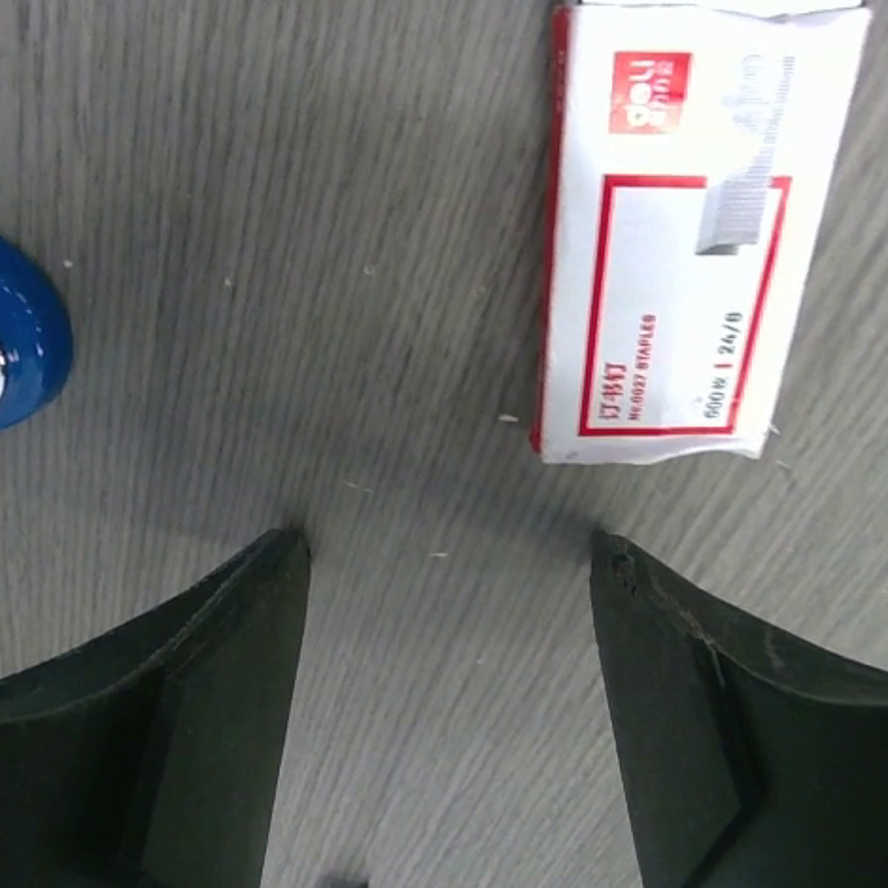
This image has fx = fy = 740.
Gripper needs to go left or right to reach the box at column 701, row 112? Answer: Right.
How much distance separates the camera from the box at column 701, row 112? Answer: 3.9 in.
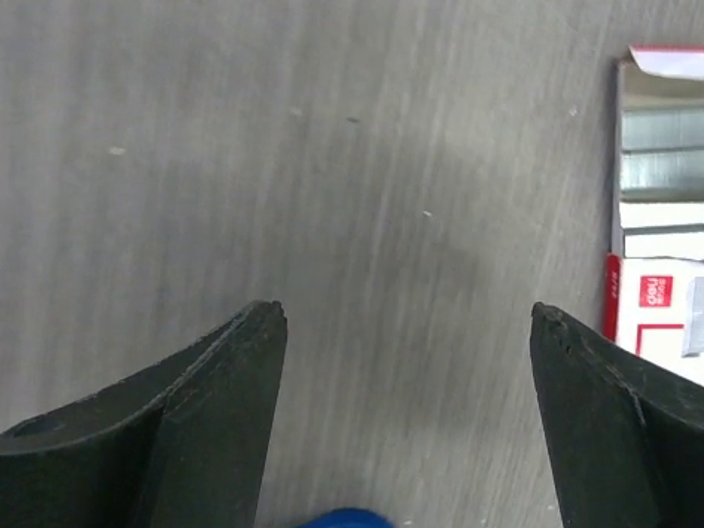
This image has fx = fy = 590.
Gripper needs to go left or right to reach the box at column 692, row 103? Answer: Right.
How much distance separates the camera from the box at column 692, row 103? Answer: 6.9 in.
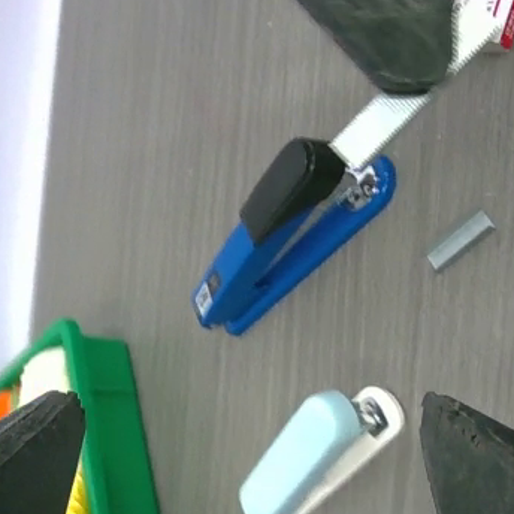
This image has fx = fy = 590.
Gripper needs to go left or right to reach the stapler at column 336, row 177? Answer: Right.
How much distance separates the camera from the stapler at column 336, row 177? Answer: 11.6 in.
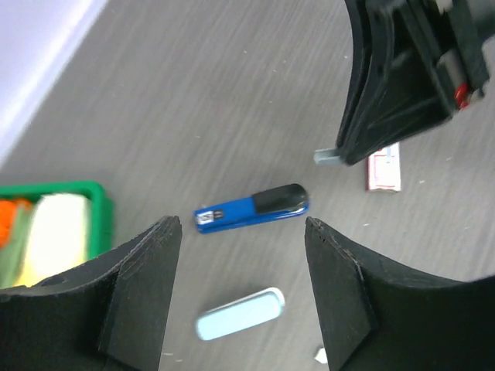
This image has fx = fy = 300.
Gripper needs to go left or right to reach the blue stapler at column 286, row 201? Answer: Right.
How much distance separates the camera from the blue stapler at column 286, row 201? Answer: 13.9 in.
